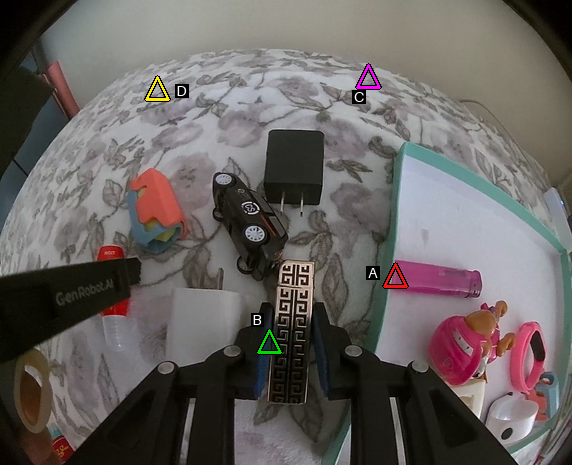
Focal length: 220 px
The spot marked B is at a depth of 9.8 cm.
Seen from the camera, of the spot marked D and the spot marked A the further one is the spot marked D.
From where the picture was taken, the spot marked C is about 24.7 cm away.
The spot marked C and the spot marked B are 37.6 cm apart.
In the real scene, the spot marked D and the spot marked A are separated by 46.5 cm, point to point.
